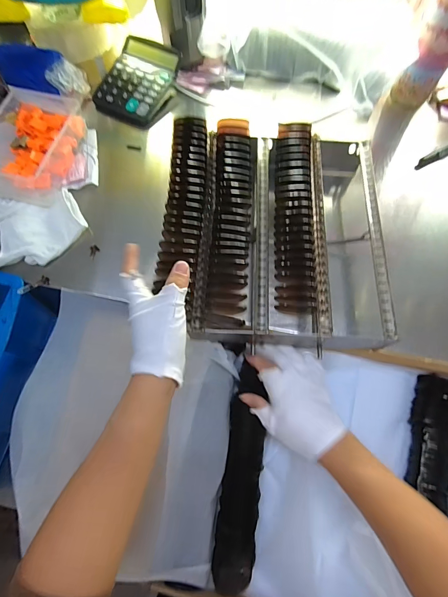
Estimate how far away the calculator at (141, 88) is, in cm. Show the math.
Edges: (158, 43), (121, 122)
Real span: about 15.5 cm
Span in pixels = sqrt((158 - 121)^2 + (122 - 43)^2) = 87 px
Focal length: about 340 px
Depth = focal length * real span / span in pixels = 340 * 15.5 / 87 = 60.6 cm
